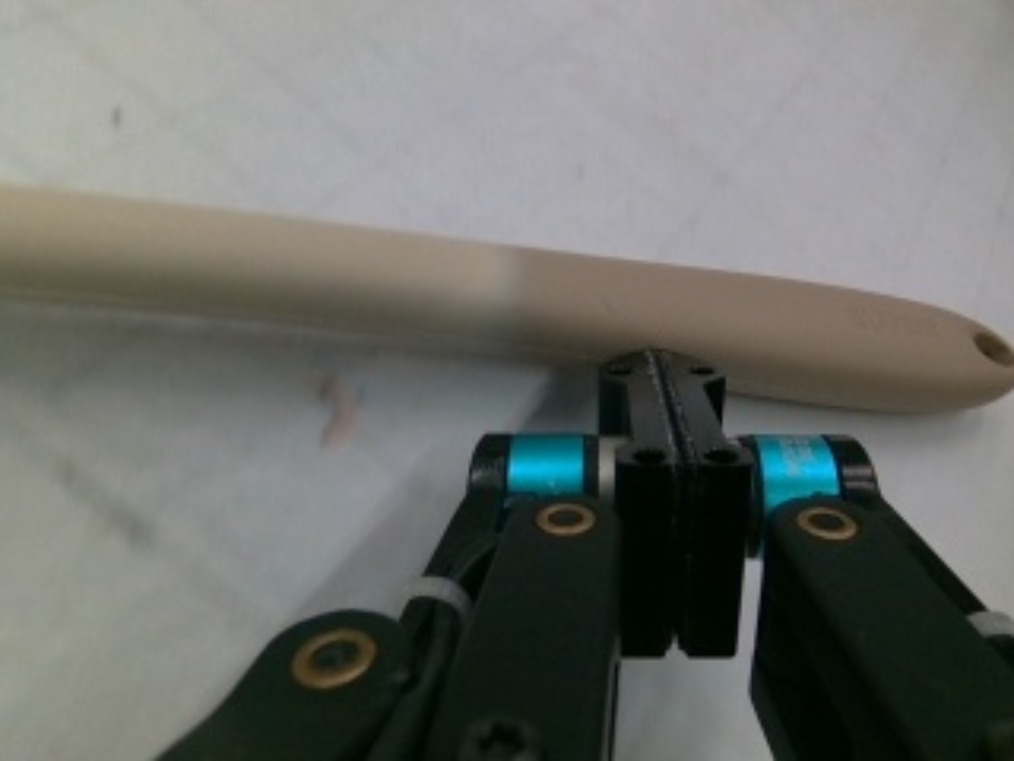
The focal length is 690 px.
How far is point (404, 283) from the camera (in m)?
0.085
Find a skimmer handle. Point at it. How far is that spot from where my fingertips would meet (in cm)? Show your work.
Where the fingertips would meet: at (648, 425), depth ≈ 11.4 cm
Skimmer handle: at (394, 286), depth ≈ 8.4 cm
Ahead = object depth − fingertip depth = 8.4 − 11.4 = -3.0 cm
Right of the fingertips ≈ -3.4 cm
Down from the fingertips ≈ -1.9 cm
Total distance = √(ahead² + right² + down²) = √((-3.0)² + (-3.4)² + (-1.9)²) = 4.9 cm
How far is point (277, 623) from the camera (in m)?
0.084
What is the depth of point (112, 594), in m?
0.078
